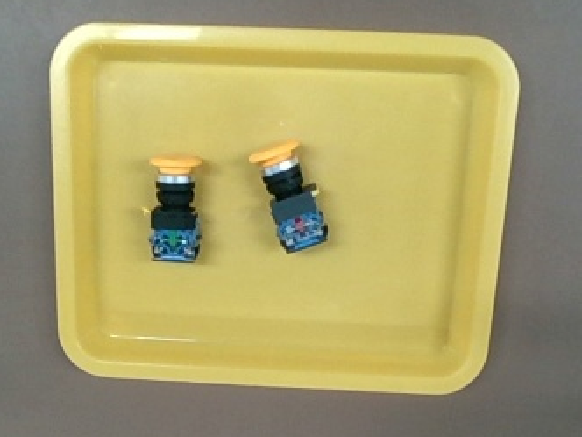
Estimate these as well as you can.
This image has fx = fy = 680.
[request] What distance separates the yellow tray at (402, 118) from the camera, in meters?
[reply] 0.505 m.
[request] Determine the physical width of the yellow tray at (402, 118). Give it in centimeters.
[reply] 33.2 cm.
